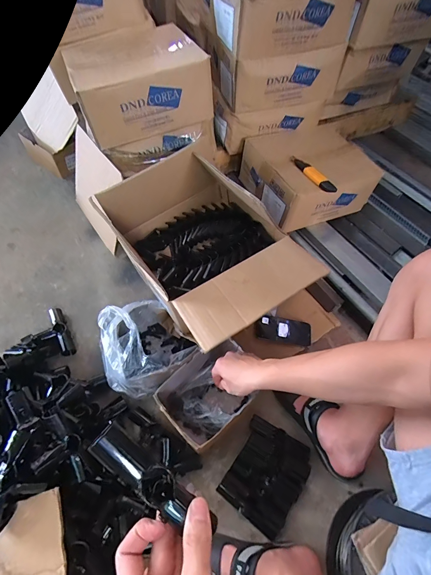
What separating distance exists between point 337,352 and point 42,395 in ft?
1.96

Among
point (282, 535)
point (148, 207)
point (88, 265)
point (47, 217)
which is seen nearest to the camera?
point (282, 535)

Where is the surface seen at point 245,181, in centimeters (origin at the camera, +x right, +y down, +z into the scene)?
(9.6, -33.6, 97.0)

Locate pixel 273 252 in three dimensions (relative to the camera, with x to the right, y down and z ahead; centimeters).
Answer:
(12.5, -7.7, 66.3)

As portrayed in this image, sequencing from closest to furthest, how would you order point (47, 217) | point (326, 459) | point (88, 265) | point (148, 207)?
point (326, 459), point (148, 207), point (88, 265), point (47, 217)

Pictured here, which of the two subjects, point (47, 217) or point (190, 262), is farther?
point (47, 217)

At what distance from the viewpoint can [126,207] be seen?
0.77 metres

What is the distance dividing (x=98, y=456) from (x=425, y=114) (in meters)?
1.97

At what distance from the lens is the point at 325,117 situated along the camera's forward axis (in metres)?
1.11

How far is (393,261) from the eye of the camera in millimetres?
907

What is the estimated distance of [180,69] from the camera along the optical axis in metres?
0.72

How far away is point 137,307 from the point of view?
744 mm

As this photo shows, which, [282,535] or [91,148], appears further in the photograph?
[91,148]

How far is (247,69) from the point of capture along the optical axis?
0.81 metres

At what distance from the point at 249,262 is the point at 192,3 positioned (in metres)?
1.07

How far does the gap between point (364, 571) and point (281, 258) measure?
1.761 feet

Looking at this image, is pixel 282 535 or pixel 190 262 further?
pixel 190 262

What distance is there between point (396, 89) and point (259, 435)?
133.9 centimetres

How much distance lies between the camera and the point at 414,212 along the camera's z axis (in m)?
1.02

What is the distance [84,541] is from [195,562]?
14.32 inches

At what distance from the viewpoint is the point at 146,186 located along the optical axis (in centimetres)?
78.0

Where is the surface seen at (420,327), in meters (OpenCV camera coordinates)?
(0.307, 0.060, 0.458)

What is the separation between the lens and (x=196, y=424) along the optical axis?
0.65 meters
